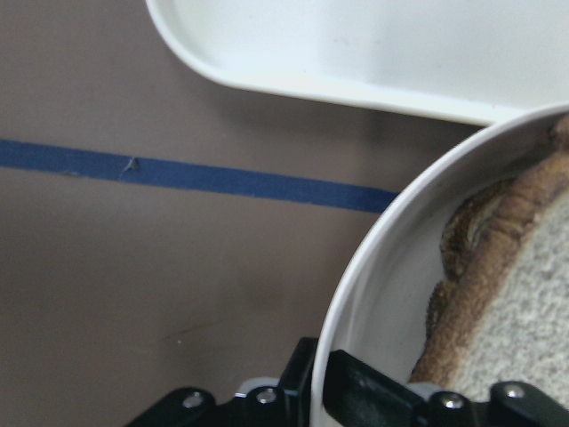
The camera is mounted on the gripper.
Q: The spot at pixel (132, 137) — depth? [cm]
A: 15.1 cm
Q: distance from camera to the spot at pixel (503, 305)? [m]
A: 0.143 m
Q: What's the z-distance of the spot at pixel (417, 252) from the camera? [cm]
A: 16.3 cm
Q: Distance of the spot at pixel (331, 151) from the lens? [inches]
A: 6.3 in
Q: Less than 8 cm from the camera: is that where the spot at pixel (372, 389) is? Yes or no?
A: no
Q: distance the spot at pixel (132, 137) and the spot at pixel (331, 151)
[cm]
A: 7.5 cm
